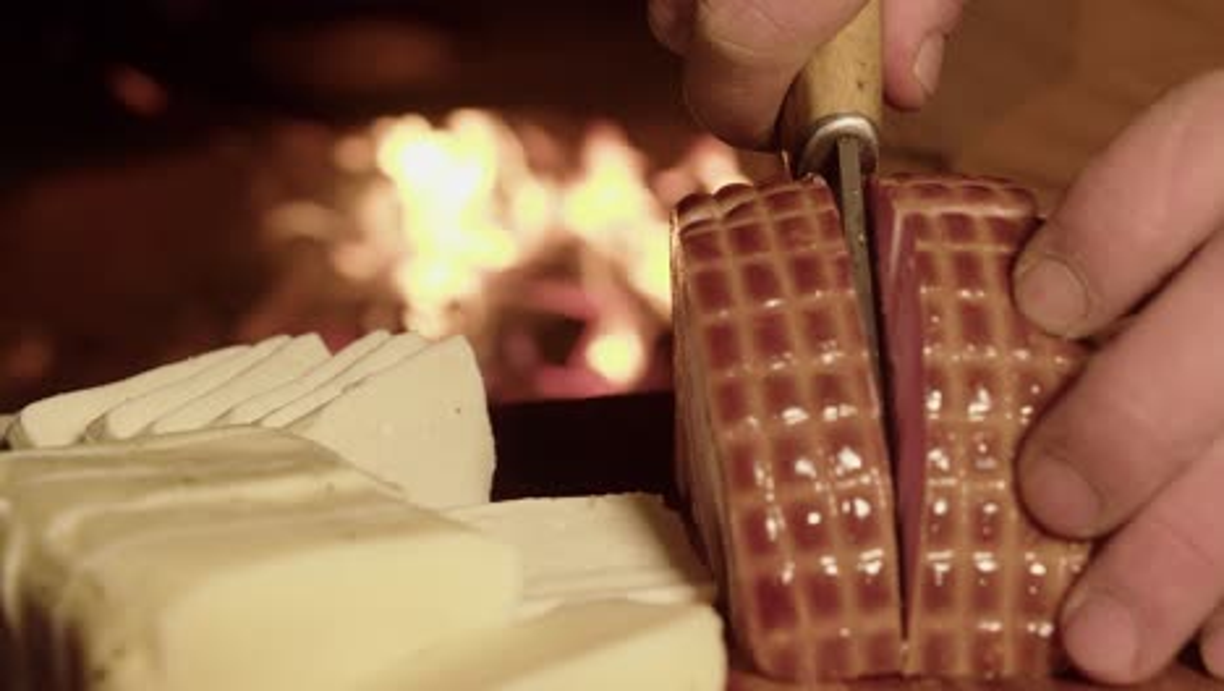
camera range to the metal knife blade at pixel (859, 244): 51.8 centimeters
the white cheese slice at pixel (597, 550) depth (from camera): 53.2 centimeters
the surface at (1078, 92) ↔ the sliced ham at pixel (830, 435) distance: 21.5 centimeters
farthest of the surface at (1078, 92) and the surface at (738, 464): the surface at (1078, 92)
estimated depth of the surface at (307, 401): 55.2 centimeters
distance camera to the sliced ham at pixel (830, 435): 49.6 centimeters
the surface at (1222, 519) camera range: 48.8 centimeters
d(the metal knife blade at pixel (859, 244), the white cheese slice at pixel (597, 550)): 7.5 centimeters
